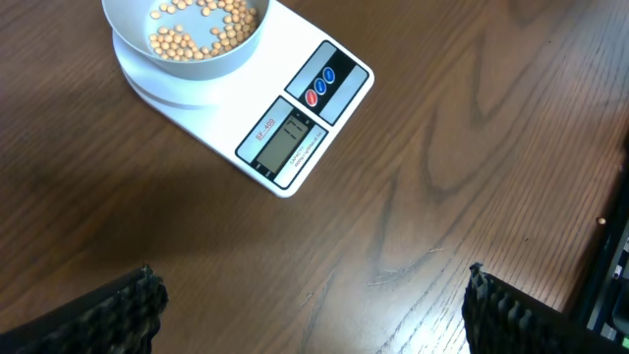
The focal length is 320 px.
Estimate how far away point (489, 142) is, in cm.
32.4
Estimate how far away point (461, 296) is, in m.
0.29
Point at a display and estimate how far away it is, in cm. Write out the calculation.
Position in the image: (273, 155)
Endpoints: (265, 166), (300, 121)
Span in pixels = √((300 - 265)² + (166 - 121)²) = 57 px
Physical span ≈ 5.1 cm
Distance from the camera = focal length × physical span / span in pixels = 320 × 5.1 / 57 = 28.6 cm
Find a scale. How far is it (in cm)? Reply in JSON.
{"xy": [267, 113], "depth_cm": 28.0}
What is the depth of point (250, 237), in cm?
27.6
